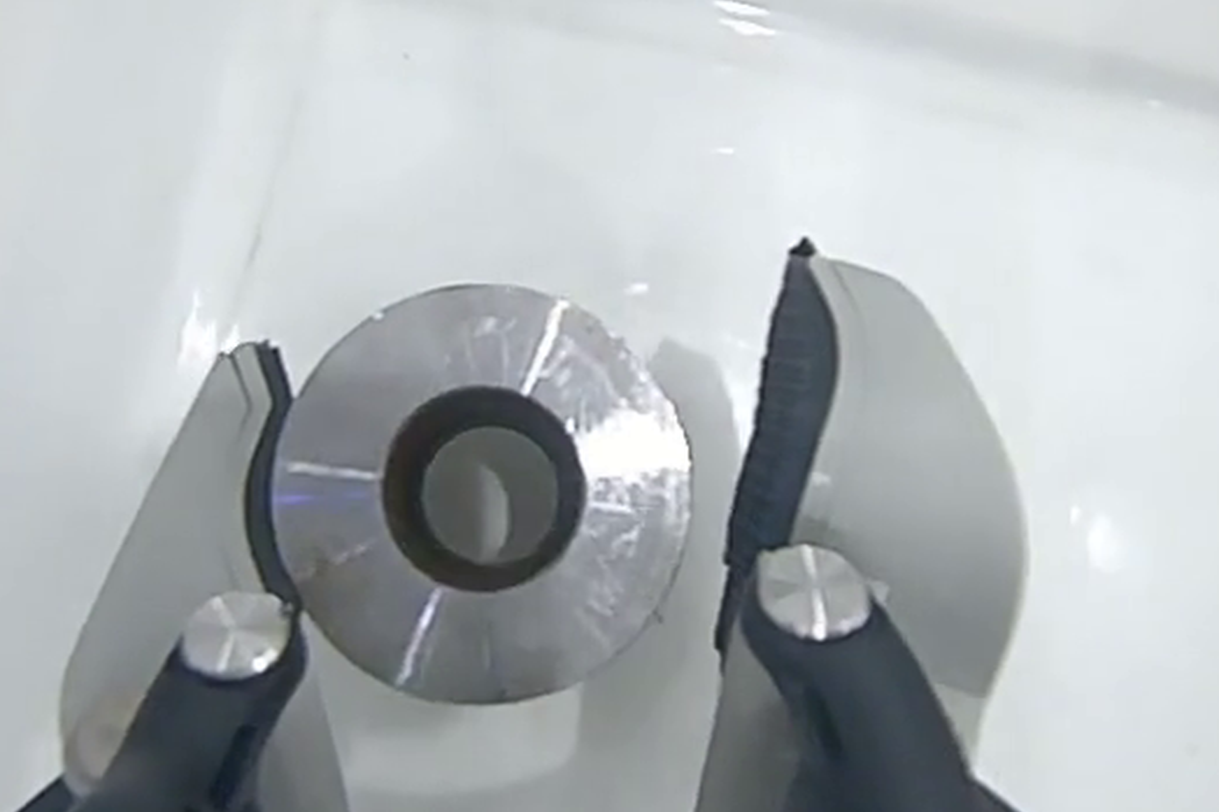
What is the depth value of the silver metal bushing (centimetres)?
The silver metal bushing is at a depth of 10.0 cm.
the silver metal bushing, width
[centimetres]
The width of the silver metal bushing is 3.8 cm.
